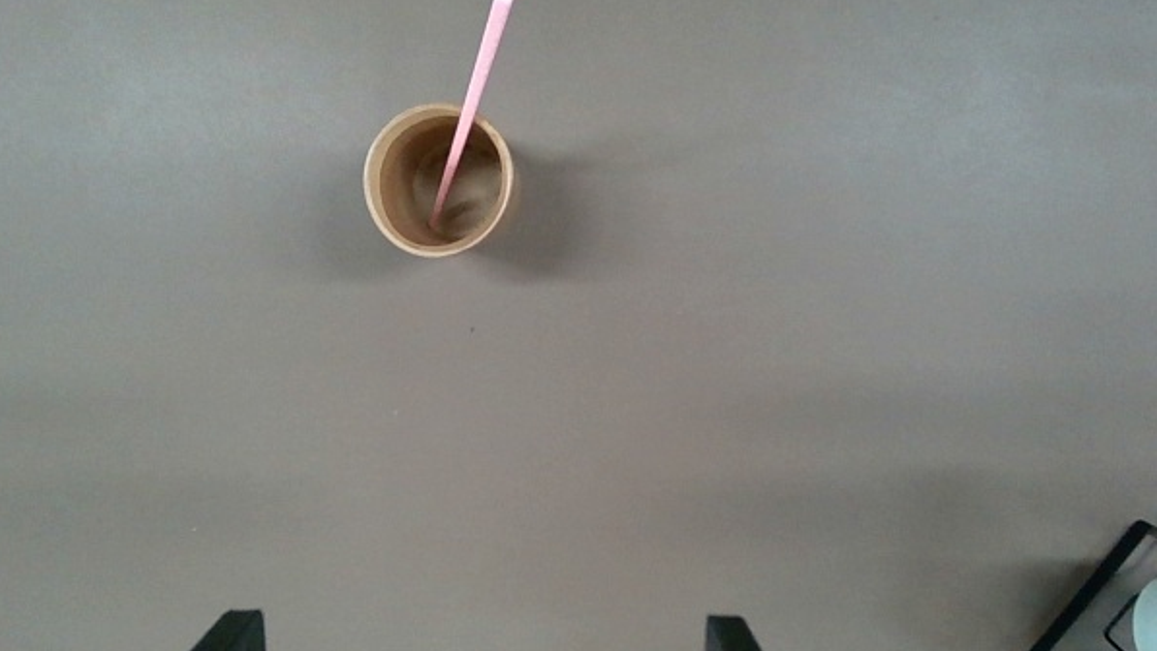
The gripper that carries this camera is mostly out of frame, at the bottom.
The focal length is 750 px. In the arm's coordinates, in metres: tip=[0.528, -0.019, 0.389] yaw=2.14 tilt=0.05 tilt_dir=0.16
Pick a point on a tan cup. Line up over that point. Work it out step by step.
Tan cup: at (406, 163)
Where the gripper would land: (533, 353)
Offset right in the picture ≈ -0.074 m
Offset up in the picture ≈ 0.131 m
Picture right, in the arm's axes = (cos(yaw), sin(yaw)) = (cos(2.14), sin(2.14)) = (-0.539, 0.842)
Picture up, in the arm's axes = (-sin(yaw), cos(yaw)) = (-0.842, -0.539)
Move = offset right × picture right + offset up × picture up = -0.074 × (-0.539, 0.842) + 0.131 × (-0.842, -0.539) = (-0.070, -0.133) m
Goal = tip + move = (0.528, -0.019) + (-0.070, -0.133) = (0.458, -0.152) m
Length of the move = √((-0.070)² + (-0.133)²) = 0.150 m
Lined up already (within 0.02 m)? 0.150 ≥ 0.02, so no
